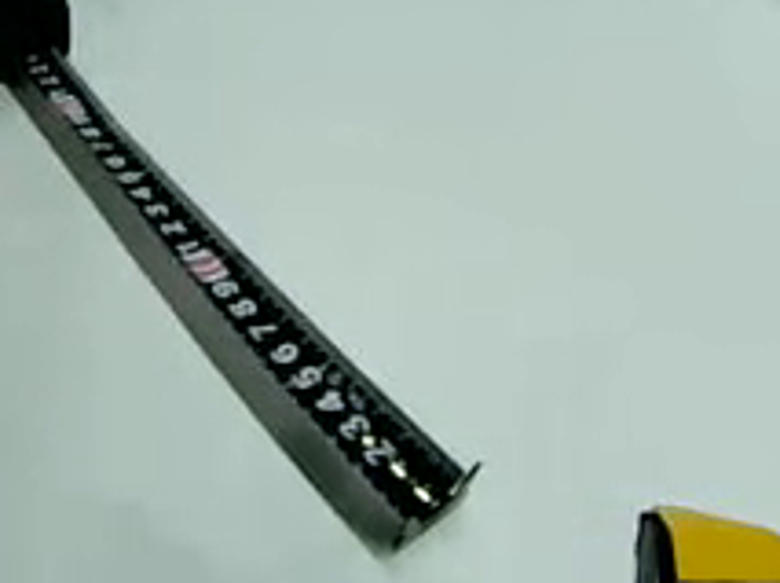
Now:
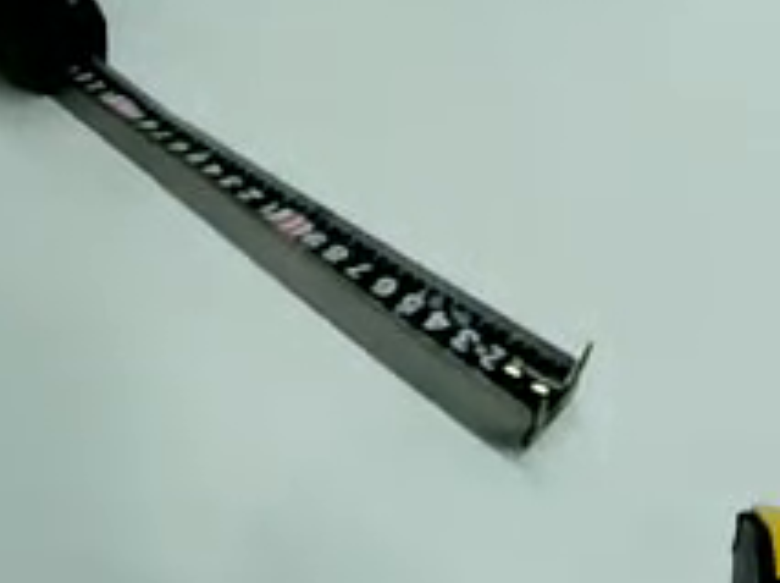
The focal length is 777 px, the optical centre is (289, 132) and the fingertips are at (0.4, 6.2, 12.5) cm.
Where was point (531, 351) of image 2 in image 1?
[419, 452]
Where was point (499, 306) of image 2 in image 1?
[395, 398]
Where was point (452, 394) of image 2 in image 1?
[334, 481]
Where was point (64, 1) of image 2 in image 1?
out of view
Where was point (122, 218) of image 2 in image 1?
[52, 230]
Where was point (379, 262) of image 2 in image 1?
[285, 324]
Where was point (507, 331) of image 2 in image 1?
[400, 426]
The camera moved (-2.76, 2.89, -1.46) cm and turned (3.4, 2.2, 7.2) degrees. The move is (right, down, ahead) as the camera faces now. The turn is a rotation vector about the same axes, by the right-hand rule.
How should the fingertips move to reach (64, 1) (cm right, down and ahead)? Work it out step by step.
Match in image 1: out of view, so can't triangulate
Depth ≈ 31.2 cm
Right of the camera ≈ -9.4 cm
Down from the camera ≈ -5.5 cm
Offset = (right, down, depth) − fingertips = (-9.4, -5.5, 31.2) − (0.4, 6.2, 12.5) = (-9.8, -11.7, 18.7) cm
Would the fingertips close on that exact spot? no
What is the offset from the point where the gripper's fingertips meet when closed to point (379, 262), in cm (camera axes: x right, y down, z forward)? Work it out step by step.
Match in image 1: (285, 324)
Lens distortion: small
With the camera's turn undone = (285, 324) rotated by (-3.4, -2.2, -7.2) degrees = (282, 375)
Shift in y = 375 − 262 = 113 px
Pixels from centre = 375 − 132 = 243 px
Depth = (focal length × move down − pixels from centre × move ahead) / shift = (777 × 2.89 − 243 × (-1.46)) / 113 = (2245.53 − (-354.78)) / 113 = 2600.31 / 113 = 23.0 cm
Right of the camera = (x − centre x) × depth / focal length = (379 − 289) × 23.0 / 777 = 2.7 cm
Down from the camera = (y − centre y) × depth / focal length = (262 − 132) × 23.0 / 777 = 3.8 cm
Offset = (right, down, depth) − fingertips = (2.7, 3.8, 23.0) − (0.4, 6.2, 12.5) = (2.3, -2.4, 10.5) cm
Would the fingertips close on that exact spot? no
